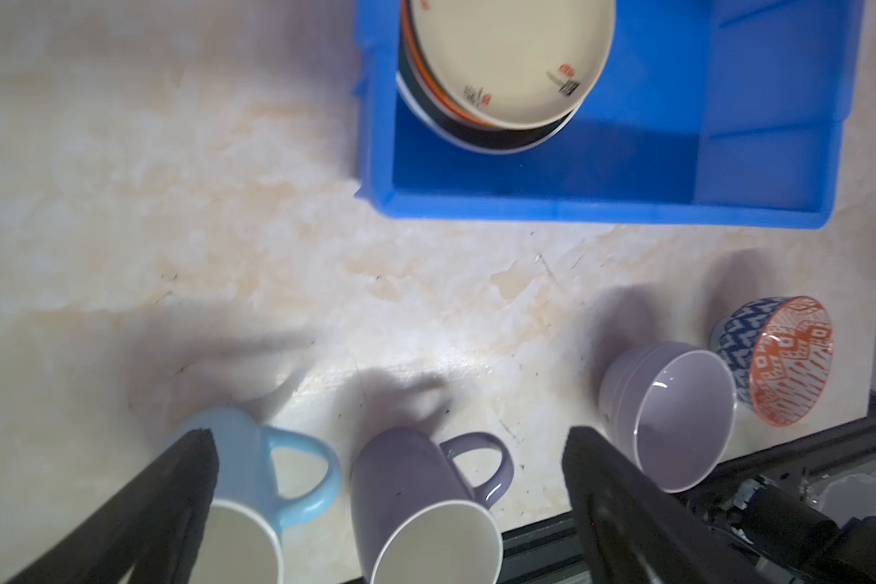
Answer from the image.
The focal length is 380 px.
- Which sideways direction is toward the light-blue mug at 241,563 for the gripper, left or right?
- left
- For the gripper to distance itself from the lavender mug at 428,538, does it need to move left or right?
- left
